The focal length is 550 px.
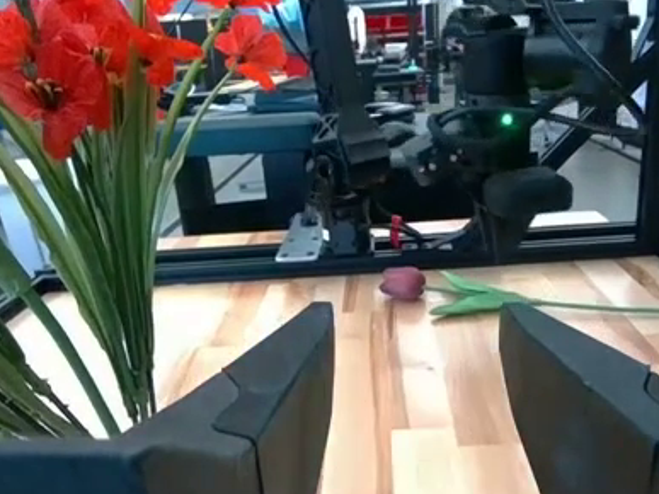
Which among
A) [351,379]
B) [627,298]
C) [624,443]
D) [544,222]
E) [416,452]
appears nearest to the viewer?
[624,443]

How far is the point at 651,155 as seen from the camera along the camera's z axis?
1.875 ft

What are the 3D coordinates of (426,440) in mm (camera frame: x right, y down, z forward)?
(65, 128, 366)

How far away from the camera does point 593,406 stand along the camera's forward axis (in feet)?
0.226

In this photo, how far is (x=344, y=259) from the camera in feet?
2.086

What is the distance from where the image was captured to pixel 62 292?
0.664m

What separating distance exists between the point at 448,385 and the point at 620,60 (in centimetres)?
27.3

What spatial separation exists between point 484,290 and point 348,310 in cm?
13.9

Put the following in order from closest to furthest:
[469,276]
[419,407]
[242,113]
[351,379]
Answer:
[419,407] < [351,379] < [469,276] < [242,113]

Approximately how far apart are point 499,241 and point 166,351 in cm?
31.8

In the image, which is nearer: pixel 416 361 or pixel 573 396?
pixel 573 396

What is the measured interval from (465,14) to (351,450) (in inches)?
13.47

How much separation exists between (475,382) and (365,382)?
0.281 feet

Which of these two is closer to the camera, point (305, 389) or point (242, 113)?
point (305, 389)

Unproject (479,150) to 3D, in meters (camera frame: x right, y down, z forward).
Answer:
(0.121, -0.078, 0.433)

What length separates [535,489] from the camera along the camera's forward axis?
31.5 cm

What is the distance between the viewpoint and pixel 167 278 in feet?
2.169

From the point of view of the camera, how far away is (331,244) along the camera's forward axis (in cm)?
65.1

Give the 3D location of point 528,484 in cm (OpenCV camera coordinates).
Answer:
(11.8, 14.0, 32.0)

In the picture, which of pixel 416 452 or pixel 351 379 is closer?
pixel 416 452

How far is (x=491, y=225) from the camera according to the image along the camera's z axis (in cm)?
48.3

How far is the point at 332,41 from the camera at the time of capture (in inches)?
22.36

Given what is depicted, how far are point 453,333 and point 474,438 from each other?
13.8 cm
